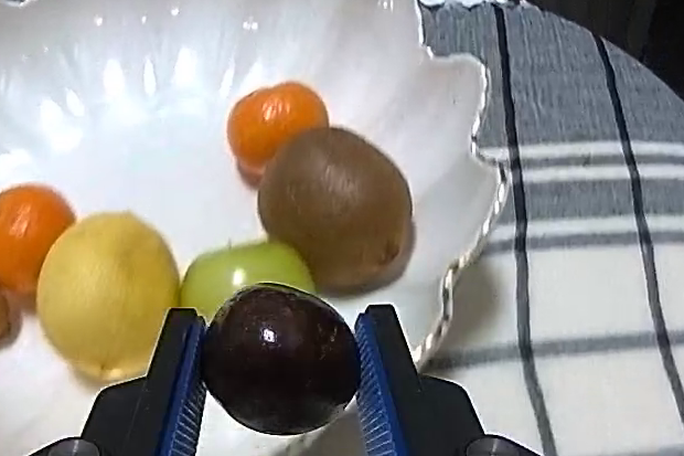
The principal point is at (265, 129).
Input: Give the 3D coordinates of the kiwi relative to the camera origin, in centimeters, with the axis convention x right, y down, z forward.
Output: (2.1, 2.1, 24.3)
